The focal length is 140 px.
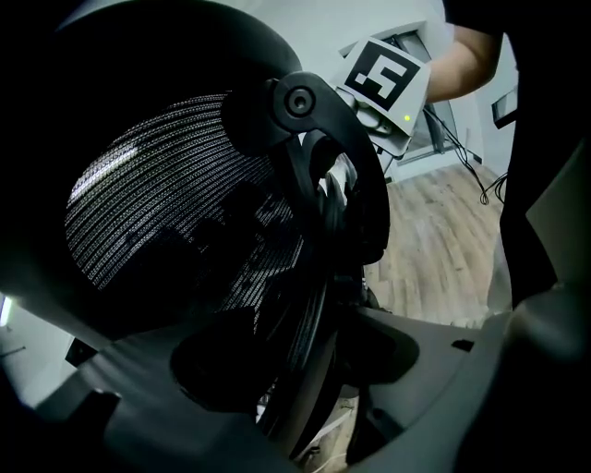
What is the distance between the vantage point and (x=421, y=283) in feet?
2.518

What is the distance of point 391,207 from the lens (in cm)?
145.5
